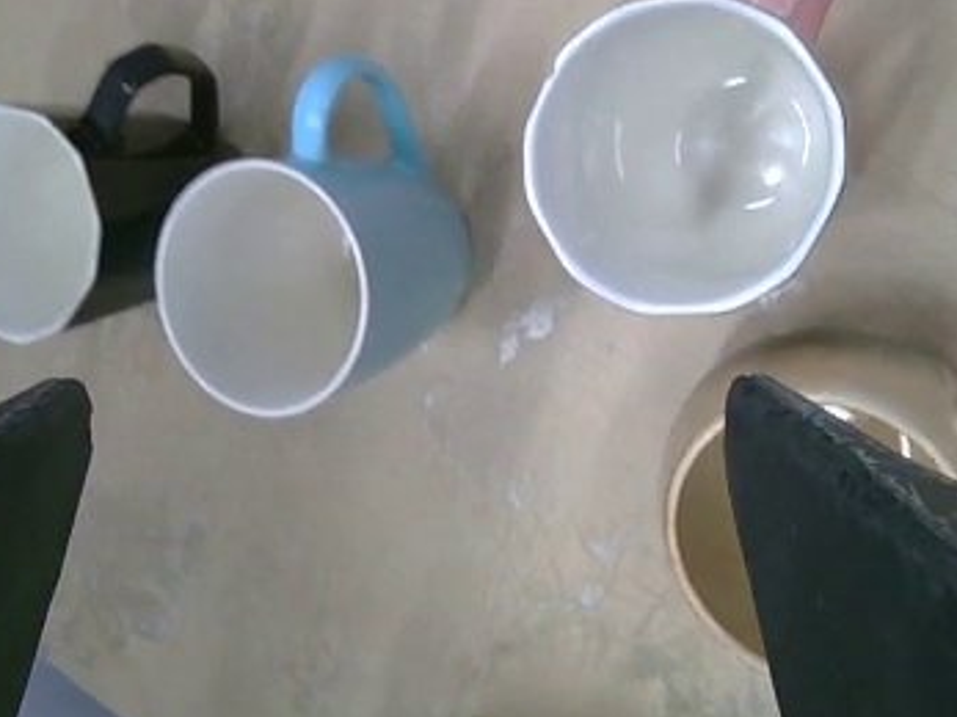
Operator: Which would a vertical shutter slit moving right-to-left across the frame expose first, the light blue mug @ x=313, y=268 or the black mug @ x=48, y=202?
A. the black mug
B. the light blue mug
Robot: B.
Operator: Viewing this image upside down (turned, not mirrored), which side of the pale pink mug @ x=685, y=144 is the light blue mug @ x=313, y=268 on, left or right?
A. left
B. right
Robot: B.
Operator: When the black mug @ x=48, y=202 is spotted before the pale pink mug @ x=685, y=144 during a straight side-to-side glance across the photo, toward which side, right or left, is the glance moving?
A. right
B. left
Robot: A.
